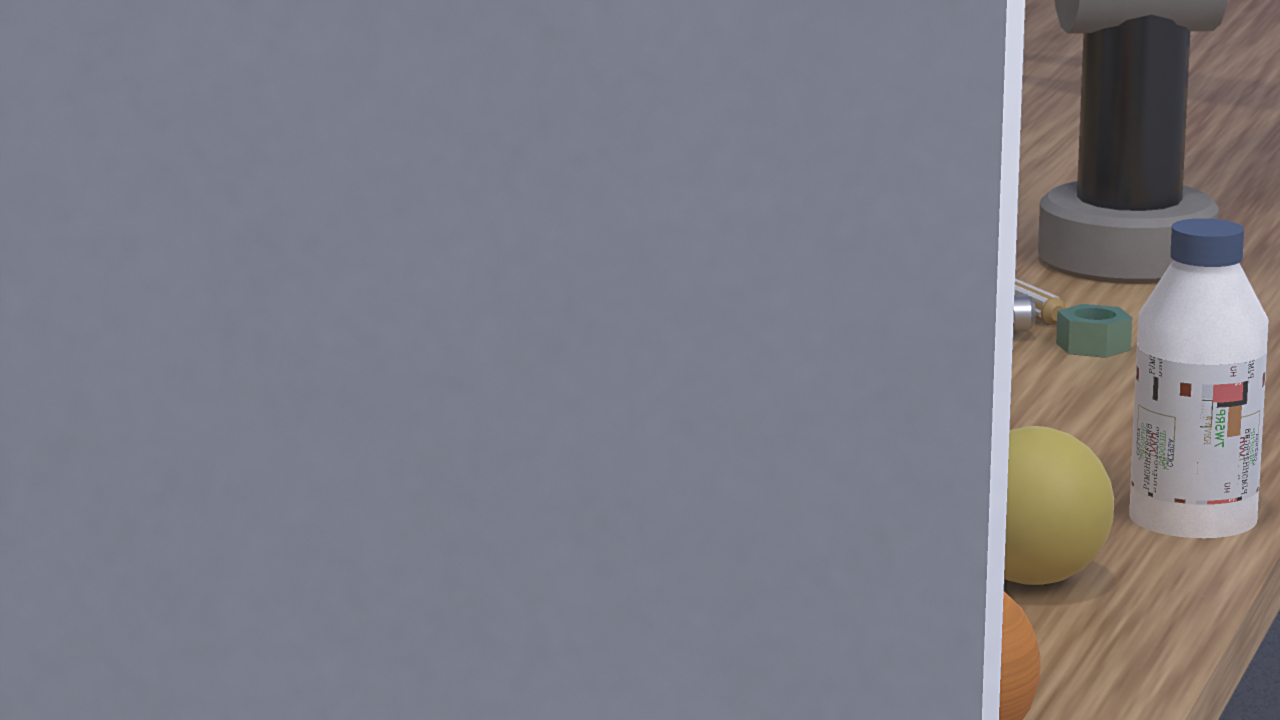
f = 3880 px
A straight line from the surface at [24, 45] to the ball seen at [1053, 506] would be 0.56 metres long.
The distance from the camera to the surface at [1029, 419] is 1.78 metres.
Taking depth into account, the surface at [762, 363] and the nut seen at [1094, 330] are 0.83 metres apart.
The z-distance from the camera to the bottle seen at [1199, 389] is 1.61 metres.
Seen from the camera, the nut seen at [1094, 330] lies at a depth of 1.88 metres.
In terms of distance to the camera, between the ball seen at [1053, 506] and the surface at [1094, 188] the larger belongs to the surface at [1094, 188].
